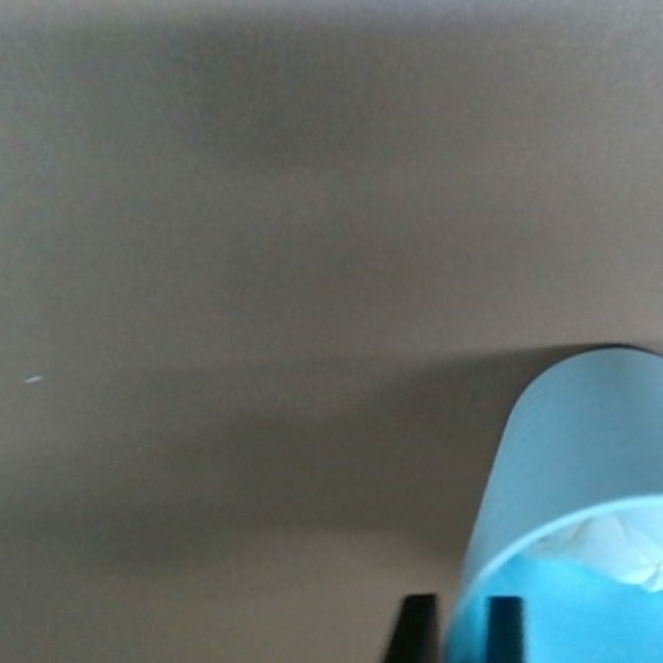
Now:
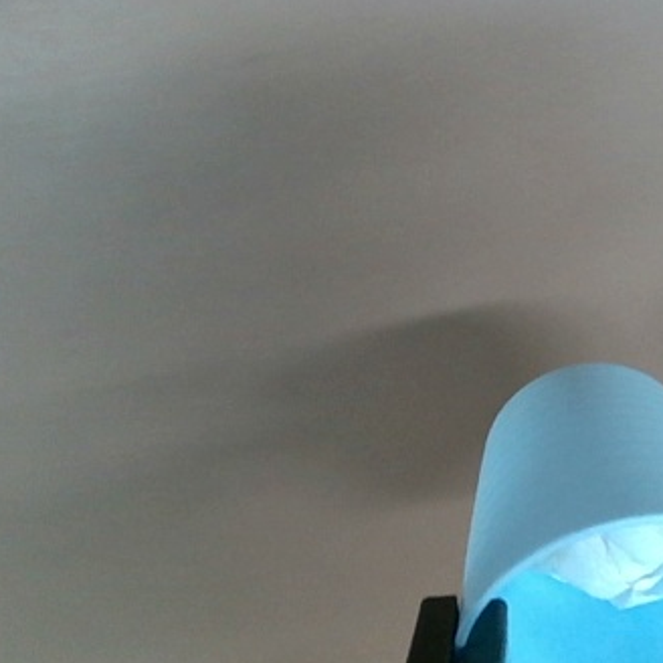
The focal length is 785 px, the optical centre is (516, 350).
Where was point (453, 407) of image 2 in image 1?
out of view
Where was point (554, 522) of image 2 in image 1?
moved
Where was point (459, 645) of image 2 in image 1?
on the gripper
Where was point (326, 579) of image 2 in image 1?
out of view
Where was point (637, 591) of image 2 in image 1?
moved
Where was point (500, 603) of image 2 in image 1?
on the gripper
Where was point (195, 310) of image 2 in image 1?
out of view
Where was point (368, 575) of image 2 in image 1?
out of view
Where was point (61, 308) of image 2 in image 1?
out of view
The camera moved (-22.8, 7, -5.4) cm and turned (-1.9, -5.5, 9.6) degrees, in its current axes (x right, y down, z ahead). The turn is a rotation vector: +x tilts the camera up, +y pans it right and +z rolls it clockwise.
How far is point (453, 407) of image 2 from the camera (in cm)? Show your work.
In image 1: out of view, so can't triangulate
Depth by eye ≈ 31.1 cm
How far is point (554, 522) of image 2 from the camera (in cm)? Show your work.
In image 1: it moved, so can't triangulate
Depth by eye ≈ 14.3 cm
